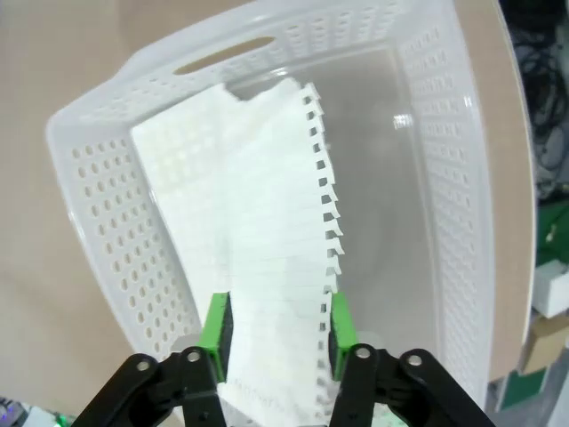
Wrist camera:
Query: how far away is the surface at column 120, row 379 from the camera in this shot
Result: Roughly 8.2 cm.
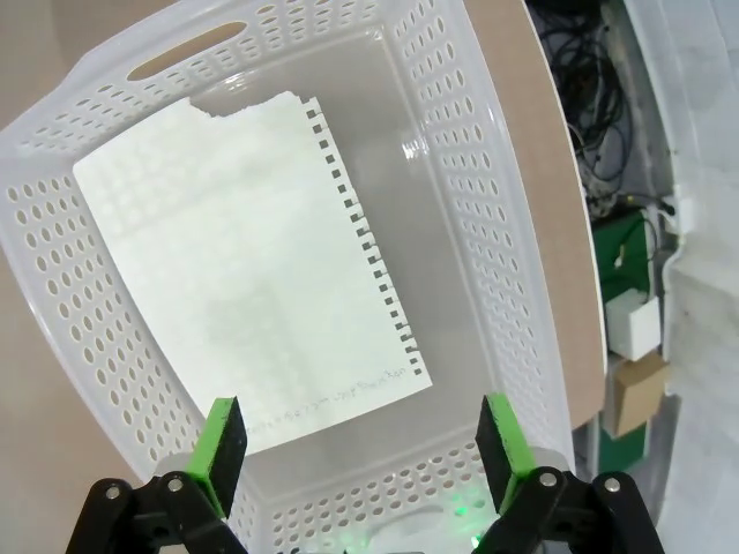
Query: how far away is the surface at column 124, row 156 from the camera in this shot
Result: Roughly 19.3 cm.
